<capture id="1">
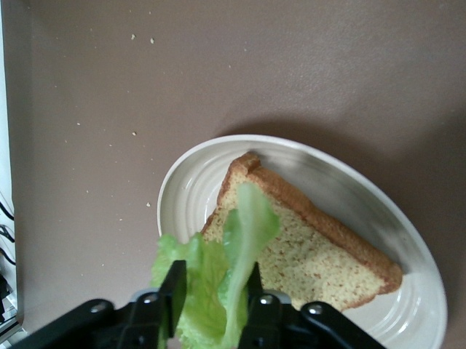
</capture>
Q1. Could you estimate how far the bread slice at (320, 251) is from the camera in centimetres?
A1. 16.5 cm, roughly.

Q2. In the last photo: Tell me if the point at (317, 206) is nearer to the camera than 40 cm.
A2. yes

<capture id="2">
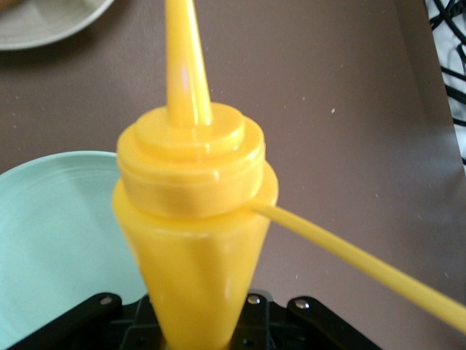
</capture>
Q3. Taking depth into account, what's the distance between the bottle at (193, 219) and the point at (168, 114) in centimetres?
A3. approx 4.9 cm

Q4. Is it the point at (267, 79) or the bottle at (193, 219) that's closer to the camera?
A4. Looks like the bottle at (193, 219).

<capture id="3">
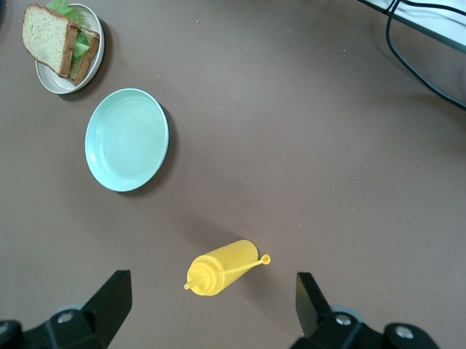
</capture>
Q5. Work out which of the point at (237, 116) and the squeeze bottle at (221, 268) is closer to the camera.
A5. The squeeze bottle at (221, 268).

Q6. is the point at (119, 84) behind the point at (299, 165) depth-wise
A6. yes

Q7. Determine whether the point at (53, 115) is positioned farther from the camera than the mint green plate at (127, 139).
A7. yes

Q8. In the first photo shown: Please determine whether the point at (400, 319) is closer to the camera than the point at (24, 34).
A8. yes

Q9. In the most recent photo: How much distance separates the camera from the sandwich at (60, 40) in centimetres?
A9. Estimated at 55.6 cm.

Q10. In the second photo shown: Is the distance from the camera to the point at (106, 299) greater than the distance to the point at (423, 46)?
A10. no

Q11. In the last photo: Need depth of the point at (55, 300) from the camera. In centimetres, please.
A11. Around 61.1 cm.

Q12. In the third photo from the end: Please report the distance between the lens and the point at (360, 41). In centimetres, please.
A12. Looks like 13.3 cm.

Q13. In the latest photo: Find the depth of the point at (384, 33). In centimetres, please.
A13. 40.5 cm from the camera.

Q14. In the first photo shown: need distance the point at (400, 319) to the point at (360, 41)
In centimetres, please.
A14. ~15.6 cm

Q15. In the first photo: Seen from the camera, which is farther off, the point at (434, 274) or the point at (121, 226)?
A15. The point at (121, 226) is further.

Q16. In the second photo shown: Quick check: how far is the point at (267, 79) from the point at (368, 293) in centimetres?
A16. Estimated: 26.8 cm.

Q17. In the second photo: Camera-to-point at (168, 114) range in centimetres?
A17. I'd estimate 12.6 cm.

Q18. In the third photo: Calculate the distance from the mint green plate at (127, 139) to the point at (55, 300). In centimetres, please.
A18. Just about 39.5 cm.

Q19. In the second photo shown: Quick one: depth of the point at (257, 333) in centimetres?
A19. I'd say 9.1 cm.

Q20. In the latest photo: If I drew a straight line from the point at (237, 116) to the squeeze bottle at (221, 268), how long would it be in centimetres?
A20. Looks like 25.9 cm.

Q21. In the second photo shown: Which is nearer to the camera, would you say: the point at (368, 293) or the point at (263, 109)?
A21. Closer: the point at (263, 109)

